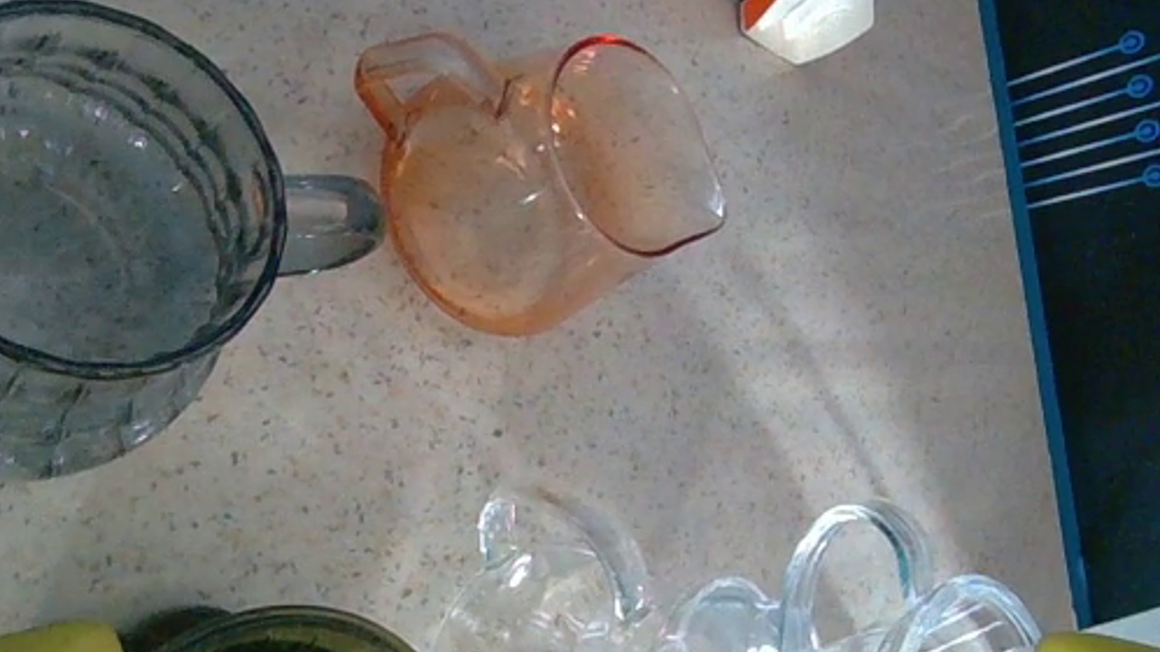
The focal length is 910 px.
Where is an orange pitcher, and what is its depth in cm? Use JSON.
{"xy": [550, 171], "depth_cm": 27.8}
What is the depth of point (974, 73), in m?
0.724
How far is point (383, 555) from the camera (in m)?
0.312
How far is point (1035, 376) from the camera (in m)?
0.714
